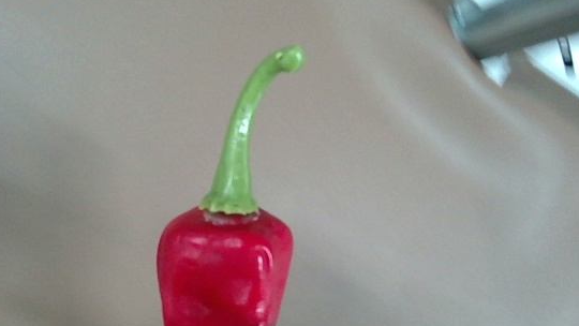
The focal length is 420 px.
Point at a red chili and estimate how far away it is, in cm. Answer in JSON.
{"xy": [223, 257], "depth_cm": 11.4}
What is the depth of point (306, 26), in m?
0.314
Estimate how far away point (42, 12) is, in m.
0.269
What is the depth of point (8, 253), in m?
0.280
